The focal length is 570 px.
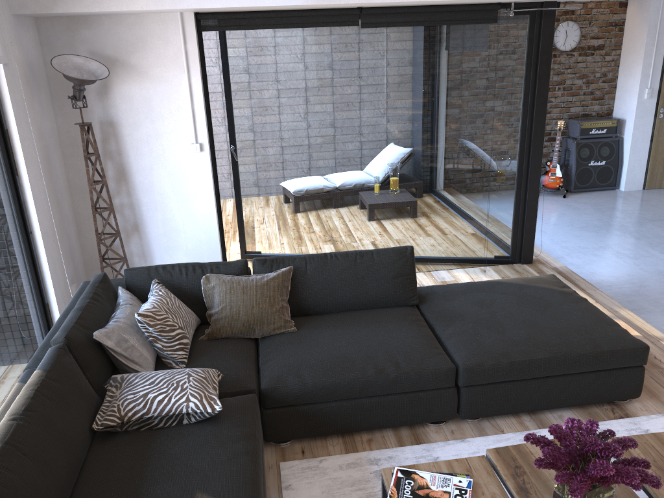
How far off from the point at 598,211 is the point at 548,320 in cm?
440

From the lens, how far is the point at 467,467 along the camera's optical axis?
2120 millimetres

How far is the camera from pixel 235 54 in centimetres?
468

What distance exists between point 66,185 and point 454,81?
2.98 metres

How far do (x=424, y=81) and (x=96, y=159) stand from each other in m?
2.51

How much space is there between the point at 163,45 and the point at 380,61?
1669mm

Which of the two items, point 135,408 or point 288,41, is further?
point 288,41

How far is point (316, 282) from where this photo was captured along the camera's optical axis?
3291 mm

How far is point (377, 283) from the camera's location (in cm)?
333

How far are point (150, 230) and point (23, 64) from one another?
1.35 meters

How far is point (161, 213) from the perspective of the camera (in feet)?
13.8

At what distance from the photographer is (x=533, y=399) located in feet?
9.55

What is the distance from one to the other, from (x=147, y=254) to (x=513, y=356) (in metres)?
2.74

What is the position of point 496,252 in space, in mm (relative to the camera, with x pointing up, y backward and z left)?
(45, -4943, -1413)

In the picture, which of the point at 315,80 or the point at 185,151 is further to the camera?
the point at 315,80

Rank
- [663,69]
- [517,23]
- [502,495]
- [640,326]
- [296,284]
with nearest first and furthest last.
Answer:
[502,495]
[296,284]
[640,326]
[517,23]
[663,69]

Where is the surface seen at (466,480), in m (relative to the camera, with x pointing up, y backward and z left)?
(-0.79, -2.04, -0.48)

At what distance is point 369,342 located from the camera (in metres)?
2.96

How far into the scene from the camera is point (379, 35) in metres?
4.46

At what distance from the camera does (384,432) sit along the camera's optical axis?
9.45ft

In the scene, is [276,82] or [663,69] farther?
[663,69]

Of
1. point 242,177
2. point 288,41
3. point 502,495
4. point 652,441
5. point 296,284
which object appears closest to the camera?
point 502,495

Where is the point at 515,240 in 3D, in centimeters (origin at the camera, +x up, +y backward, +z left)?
(14, -486, -155)
